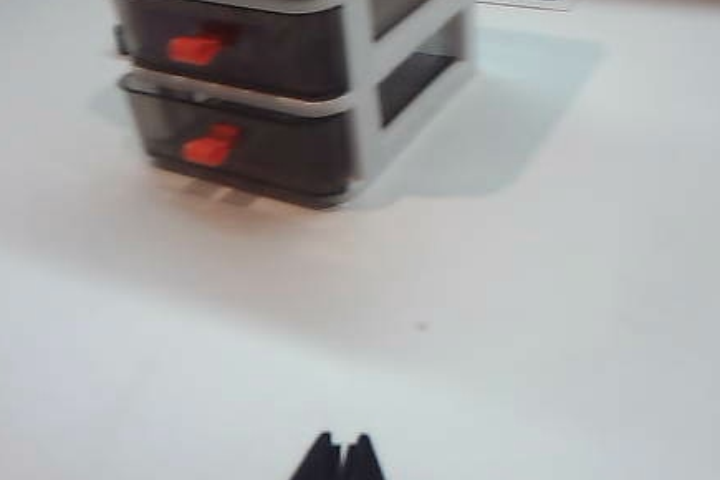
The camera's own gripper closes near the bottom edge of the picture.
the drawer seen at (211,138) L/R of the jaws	left
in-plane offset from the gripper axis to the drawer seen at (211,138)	4in left and 4in down
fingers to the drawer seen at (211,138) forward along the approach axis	10in
